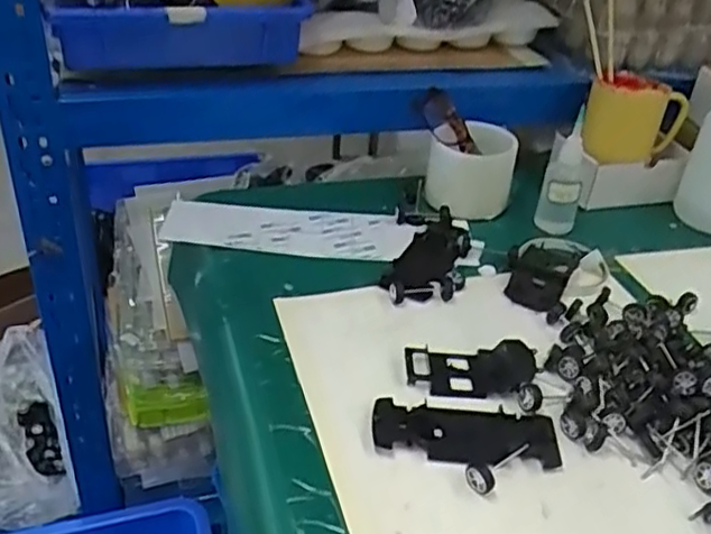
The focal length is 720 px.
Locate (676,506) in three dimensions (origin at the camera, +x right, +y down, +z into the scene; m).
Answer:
(0.207, 0.154, 0.464)

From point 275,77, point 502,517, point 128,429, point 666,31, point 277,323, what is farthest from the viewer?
point 128,429

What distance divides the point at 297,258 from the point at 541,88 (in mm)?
356

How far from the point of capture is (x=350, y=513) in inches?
17.07

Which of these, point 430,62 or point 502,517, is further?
point 430,62

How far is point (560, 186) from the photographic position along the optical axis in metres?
0.71

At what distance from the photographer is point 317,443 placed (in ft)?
1.57

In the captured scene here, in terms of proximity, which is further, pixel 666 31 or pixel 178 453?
pixel 178 453

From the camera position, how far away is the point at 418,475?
1.524 ft

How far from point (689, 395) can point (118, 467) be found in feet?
2.44

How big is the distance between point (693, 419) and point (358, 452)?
9.05 inches

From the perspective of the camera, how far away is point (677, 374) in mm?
531

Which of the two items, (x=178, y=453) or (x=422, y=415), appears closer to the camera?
(x=422, y=415)

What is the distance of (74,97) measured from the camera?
66.2 centimetres

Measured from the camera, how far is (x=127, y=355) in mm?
868

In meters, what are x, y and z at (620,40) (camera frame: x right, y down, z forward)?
(0.299, -0.255, 0.815)

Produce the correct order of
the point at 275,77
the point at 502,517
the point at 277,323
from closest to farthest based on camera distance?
the point at 502,517, the point at 277,323, the point at 275,77

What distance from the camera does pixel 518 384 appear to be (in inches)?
20.78

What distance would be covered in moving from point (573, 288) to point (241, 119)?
37.5cm

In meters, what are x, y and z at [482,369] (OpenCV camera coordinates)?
(0.097, 0.078, 0.548)

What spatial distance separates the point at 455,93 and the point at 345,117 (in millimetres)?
122

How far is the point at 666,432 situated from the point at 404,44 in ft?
1.67

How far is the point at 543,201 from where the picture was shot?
0.72 metres
